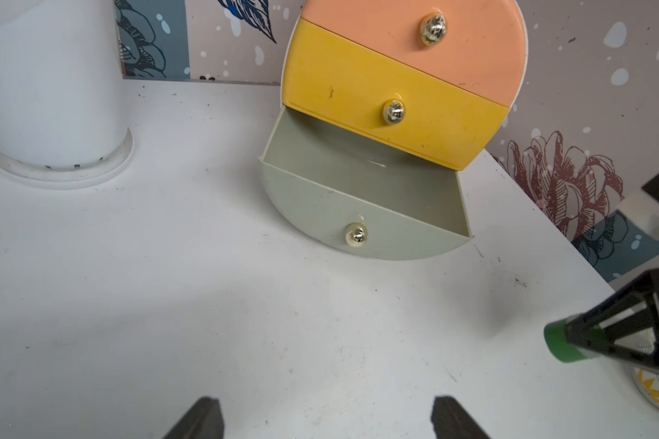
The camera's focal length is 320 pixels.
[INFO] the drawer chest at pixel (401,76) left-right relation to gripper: right
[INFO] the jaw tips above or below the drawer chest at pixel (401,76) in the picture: below
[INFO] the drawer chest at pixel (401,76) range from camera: 31.2 cm
